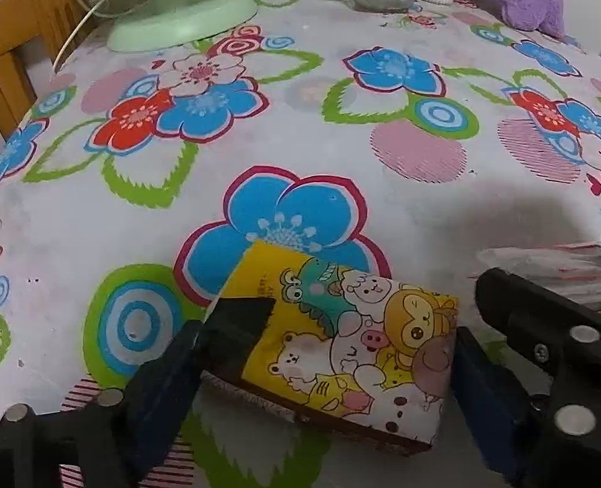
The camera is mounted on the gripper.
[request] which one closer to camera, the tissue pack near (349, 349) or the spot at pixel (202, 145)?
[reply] the tissue pack near (349, 349)
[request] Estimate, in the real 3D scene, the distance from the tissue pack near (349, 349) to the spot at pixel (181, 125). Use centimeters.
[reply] ~16.9 centimeters
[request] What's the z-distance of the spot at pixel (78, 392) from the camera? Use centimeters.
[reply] ~10.8 centimeters
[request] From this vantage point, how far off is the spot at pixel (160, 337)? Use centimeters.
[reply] ~12.2 centimeters
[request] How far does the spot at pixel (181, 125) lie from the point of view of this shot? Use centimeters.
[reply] ~20.1 centimeters
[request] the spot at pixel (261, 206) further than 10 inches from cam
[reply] no
